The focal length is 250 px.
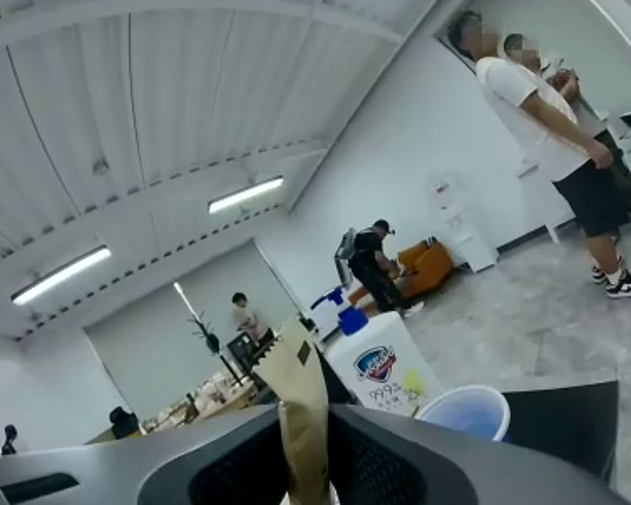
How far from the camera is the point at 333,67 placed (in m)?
2.613

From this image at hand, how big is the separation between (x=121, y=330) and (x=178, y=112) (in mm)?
3324

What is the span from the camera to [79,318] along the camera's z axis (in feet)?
9.718

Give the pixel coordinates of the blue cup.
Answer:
(464, 410)

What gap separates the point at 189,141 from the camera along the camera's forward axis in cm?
231.0

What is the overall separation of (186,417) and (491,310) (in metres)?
3.986

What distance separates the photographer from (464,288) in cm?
255.7

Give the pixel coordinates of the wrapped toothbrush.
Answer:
(305,470)

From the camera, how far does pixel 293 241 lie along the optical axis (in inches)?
217.23

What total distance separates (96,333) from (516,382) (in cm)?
494.0

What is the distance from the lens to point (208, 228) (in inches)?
164.30

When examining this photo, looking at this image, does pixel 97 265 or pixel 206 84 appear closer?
pixel 206 84

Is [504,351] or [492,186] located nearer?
[504,351]

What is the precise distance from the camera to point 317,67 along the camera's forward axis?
247.9 centimetres

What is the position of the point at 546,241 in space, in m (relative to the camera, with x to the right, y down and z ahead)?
(2.376, -0.166, 2.096)

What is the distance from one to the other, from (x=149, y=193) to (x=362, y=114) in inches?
114.09

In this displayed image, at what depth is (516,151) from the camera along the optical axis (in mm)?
2231

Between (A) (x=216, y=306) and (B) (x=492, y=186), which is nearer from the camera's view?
(B) (x=492, y=186)

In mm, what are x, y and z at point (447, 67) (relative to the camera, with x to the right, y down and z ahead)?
(1475, -2117, 2378)
